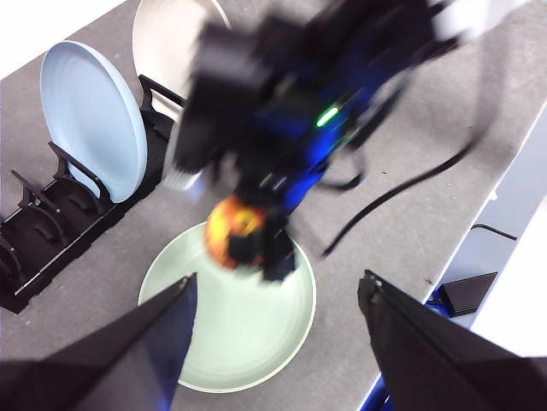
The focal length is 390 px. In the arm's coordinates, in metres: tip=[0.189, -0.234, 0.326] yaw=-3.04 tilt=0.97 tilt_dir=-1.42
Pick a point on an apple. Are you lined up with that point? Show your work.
Apple: pixel (220, 231)
Where the gripper would land, going straight down: below the picture
Error right in the picture ≈ -0.055 m
Error up in the picture ≈ 0.104 m
Picture right, in the arm's axes = (cos(yaw), sin(yaw)) = (cos(-3.04), sin(-3.04)) = (-0.995, -0.101)
Picture up, in the arm's axes = (-sin(yaw), cos(yaw)) = (0.101, -0.995)
Move = error right × picture right + error up × picture up = -0.055 × (-0.995, -0.101) + 0.104 × (0.101, -0.995) = (0.065, -0.098) m
New position = tip + move = (0.189, -0.234) + (0.065, -0.098) = (0.254, -0.332) m
Distance to move = √(0.065² + (-0.098)²) = 0.118 m
Lined up (within 0.02 m)? 0.118 ≥ 0.02, so no
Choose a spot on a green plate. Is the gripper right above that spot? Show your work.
Green plate: pixel (232, 335)
Where the gripper would land, going straight down: below the picture
Error right in the picture ≈ -0.076 m
Error up in the picture ≈ 0.078 m
Picture right, in the arm's axes = (cos(yaw), sin(yaw)) = (cos(-3.04), sin(-3.04)) = (-0.995, -0.101)
Picture up, in the arm's axes = (-sin(yaw), cos(yaw)) = (0.101, -0.995)
Move = error right × picture right + error up × picture up = -0.076 × (-0.995, -0.101) + 0.078 × (0.101, -0.995) = (0.083, -0.070) m
New position = tip + move = (0.189, -0.234) + (0.083, -0.070) = (0.272, -0.304) m
Distance to move = √(0.083² + (-0.070)²) = 0.109 m
Lined up (within 0.02 m)? 0.109 ≥ 0.02, so no
